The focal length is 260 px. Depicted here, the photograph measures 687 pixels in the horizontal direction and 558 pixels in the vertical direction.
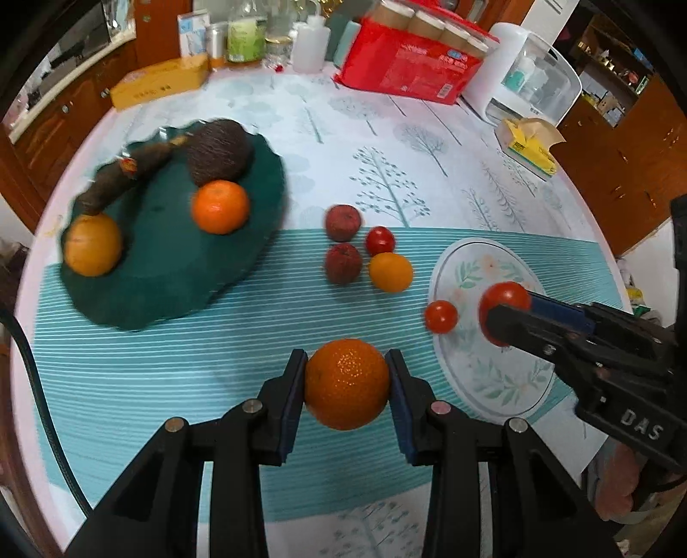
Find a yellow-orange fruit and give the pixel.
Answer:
(92, 245)

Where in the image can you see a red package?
[411, 64]

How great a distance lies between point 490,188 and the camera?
32.9cm

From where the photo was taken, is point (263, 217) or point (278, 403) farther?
point (263, 217)

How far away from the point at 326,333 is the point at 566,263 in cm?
40.8

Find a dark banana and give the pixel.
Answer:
[125,183]

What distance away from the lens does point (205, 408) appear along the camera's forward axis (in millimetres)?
151

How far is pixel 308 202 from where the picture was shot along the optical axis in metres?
0.237

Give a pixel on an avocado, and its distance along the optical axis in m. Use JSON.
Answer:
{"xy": [219, 150], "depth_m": 0.179}

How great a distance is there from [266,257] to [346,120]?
0.248 m

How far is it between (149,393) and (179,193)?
0.179 meters

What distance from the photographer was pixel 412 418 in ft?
0.242

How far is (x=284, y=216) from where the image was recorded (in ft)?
0.738

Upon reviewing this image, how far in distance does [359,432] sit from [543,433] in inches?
8.49

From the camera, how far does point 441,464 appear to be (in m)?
0.054

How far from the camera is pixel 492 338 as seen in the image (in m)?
0.128

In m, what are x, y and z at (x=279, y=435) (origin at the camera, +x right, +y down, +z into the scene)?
(-0.019, 0.043, 0.069)

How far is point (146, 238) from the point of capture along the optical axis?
18.1 centimetres

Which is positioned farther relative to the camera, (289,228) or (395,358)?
(289,228)

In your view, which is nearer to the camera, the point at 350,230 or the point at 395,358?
the point at 395,358

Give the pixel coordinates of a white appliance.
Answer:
(528, 81)

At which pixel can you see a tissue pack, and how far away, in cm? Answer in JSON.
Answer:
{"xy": [530, 143], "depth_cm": 36.6}

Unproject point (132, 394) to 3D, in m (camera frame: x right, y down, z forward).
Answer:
(-0.154, 0.076, 0.138)
